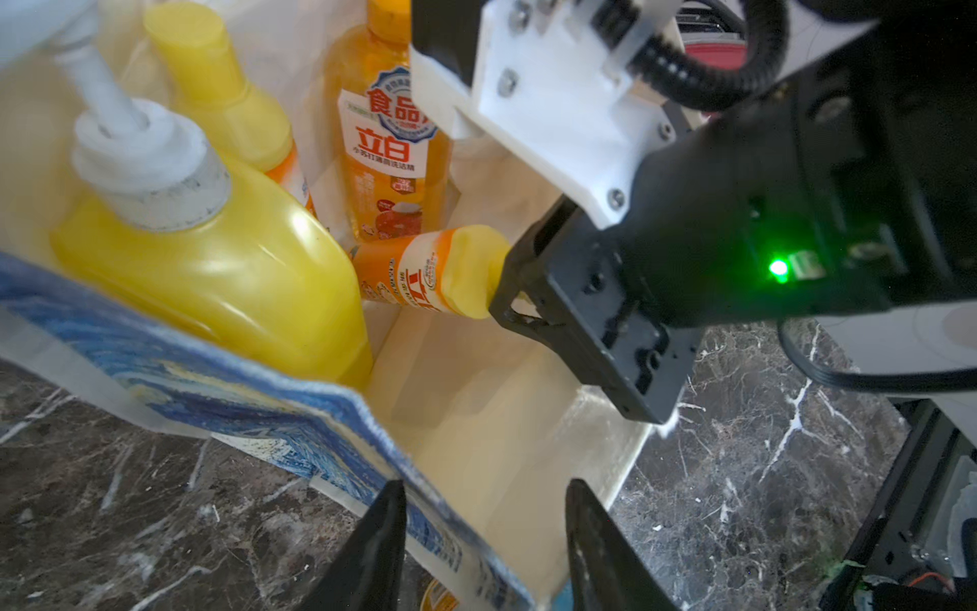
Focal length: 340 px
Q1. If a spotlight sweeping sideways lit the amber bottle at (388, 147) first and then the big yellow pump bottle at (222, 265), which way was it moving, left or right? Return JSON.
A1. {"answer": "left"}

Q2. A vertical line sweeps across the photo from left to right. Which does it reach last, the big yellow pump bottle at (222, 265) or the amber bottle at (388, 147)? Return JSON.
A2. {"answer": "the amber bottle"}

Q3. If a radar at the camera scanned the scene, which of the small yellow-capped bottle at (222, 89) or the amber bottle at (388, 147) would give the longer echo delay? Return JSON.
A3. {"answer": "the amber bottle"}

Q4. With columns numbered from the left edge, is the column shift that would bring the small yellow-capped bottle at (222, 89) to the centre negative or positive? Return JSON.
A4. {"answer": "positive"}

Q5. Moving the amber bottle at (388, 147) and the small yellow-capped bottle at (222, 89) only sideways so that one eclipses the other as seen from the camera, which does the eclipsing, the small yellow-capped bottle at (222, 89) or the amber bottle at (388, 147)? Return JSON.
A5. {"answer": "the small yellow-capped bottle"}

